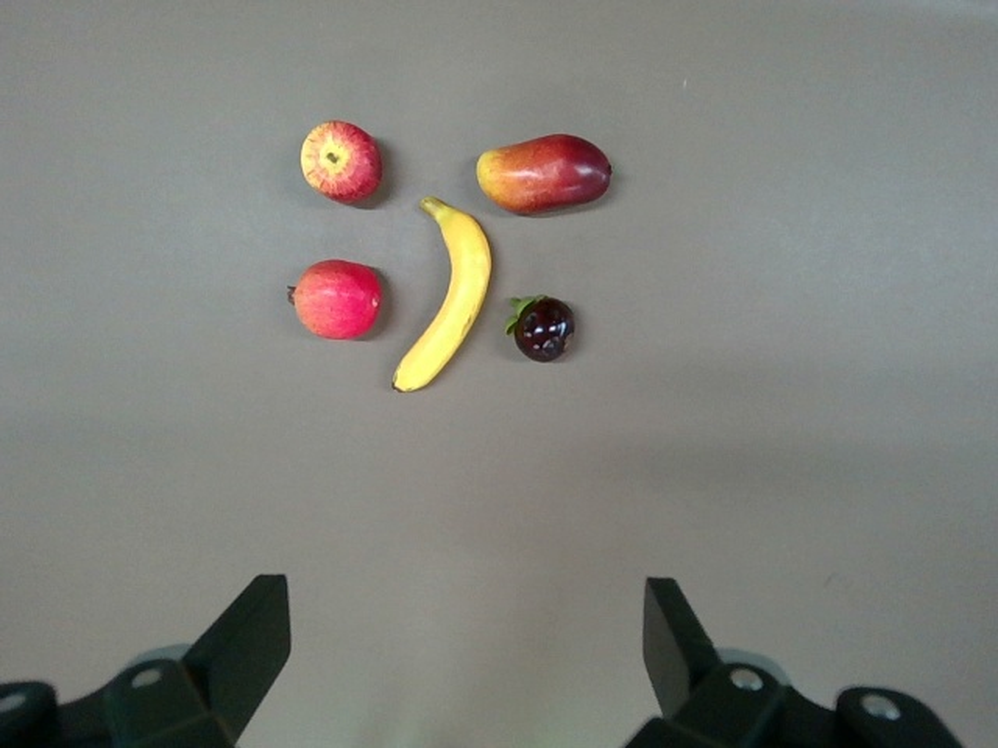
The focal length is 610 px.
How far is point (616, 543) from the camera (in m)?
0.64
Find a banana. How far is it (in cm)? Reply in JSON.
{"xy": [438, 343], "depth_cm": 57.9}
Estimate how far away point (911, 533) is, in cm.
62.5
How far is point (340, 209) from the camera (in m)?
0.60
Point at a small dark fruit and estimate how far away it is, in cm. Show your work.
Pixel: (541, 323)
Edges: (541, 296), (541, 360)
Apparent size = 360 − 296 = 64 px
Physical size ≈ 6.0 cm
Depth = focal length × physical size / apparent size = 610 × 6.0 / 64 = 57.2 cm
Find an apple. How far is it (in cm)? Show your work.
Pixel: (340, 156)
Edges: (301, 162), (381, 162)
Apparent size = 381 − 301 = 80 px
Physical size ≈ 6.9 cm
Depth = focal length × physical size / apparent size = 610 × 6.9 / 80 = 52.6 cm
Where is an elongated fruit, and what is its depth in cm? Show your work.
Pixel: (549, 172)
Edges: (481, 187), (609, 160)
Apparent size = √((609 − 481)² + (187 − 160)²) = 131 px
Physical size ≈ 11.8 cm
Depth = focal length × physical size / apparent size = 610 × 11.8 / 131 = 54.9 cm
